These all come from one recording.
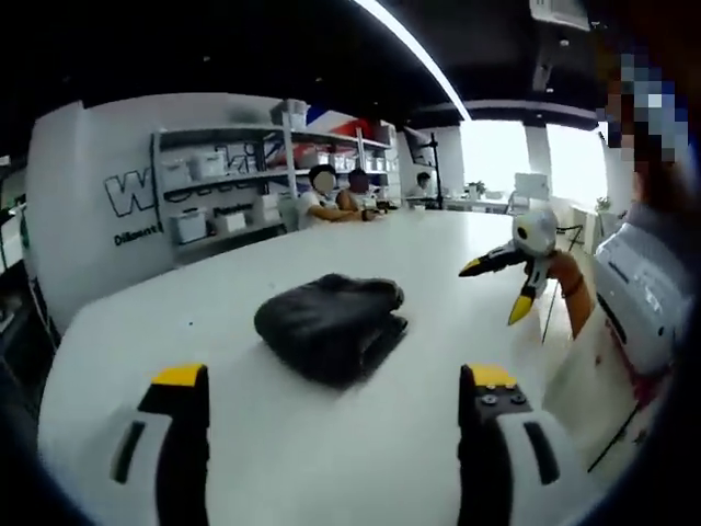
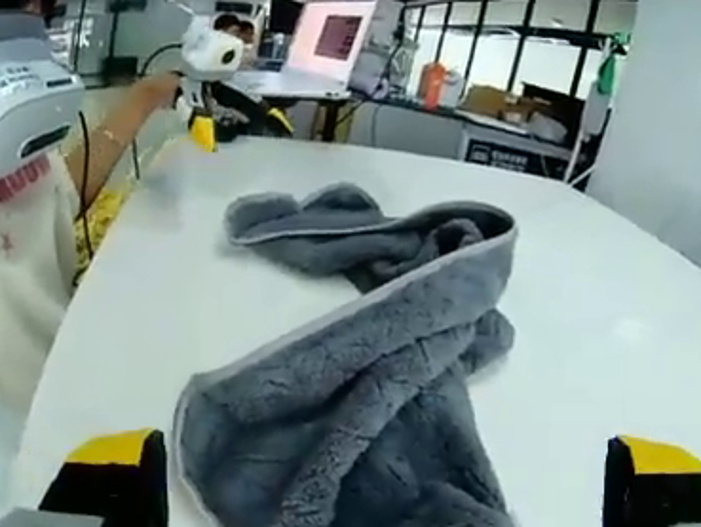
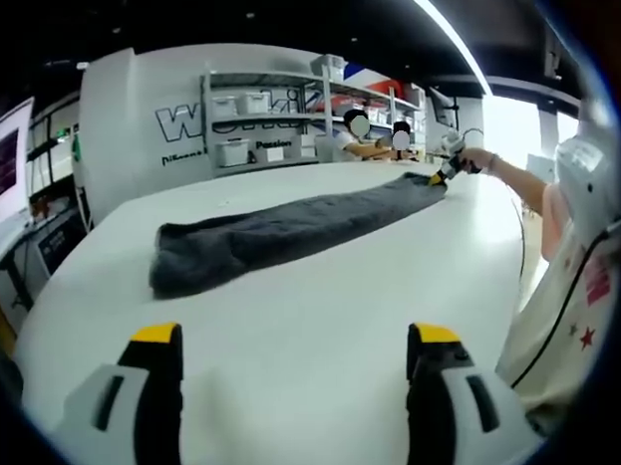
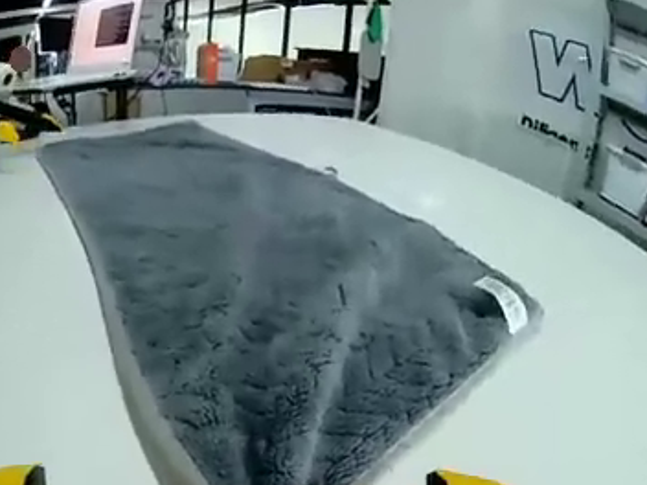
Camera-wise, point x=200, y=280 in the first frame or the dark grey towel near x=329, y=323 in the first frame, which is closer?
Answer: the dark grey towel near x=329, y=323 in the first frame
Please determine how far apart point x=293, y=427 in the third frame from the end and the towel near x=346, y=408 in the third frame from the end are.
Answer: 3.3 centimetres
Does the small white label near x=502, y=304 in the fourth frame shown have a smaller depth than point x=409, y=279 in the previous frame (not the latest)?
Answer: no
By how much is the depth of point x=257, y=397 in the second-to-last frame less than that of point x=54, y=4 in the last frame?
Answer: 432.2 centimetres
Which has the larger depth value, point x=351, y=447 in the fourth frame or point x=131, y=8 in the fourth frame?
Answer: point x=131, y=8 in the fourth frame
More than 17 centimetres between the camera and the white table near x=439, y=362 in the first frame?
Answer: yes
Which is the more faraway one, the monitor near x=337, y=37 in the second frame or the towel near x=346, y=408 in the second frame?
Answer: the monitor
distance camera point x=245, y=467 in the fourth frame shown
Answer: 12.8 centimetres
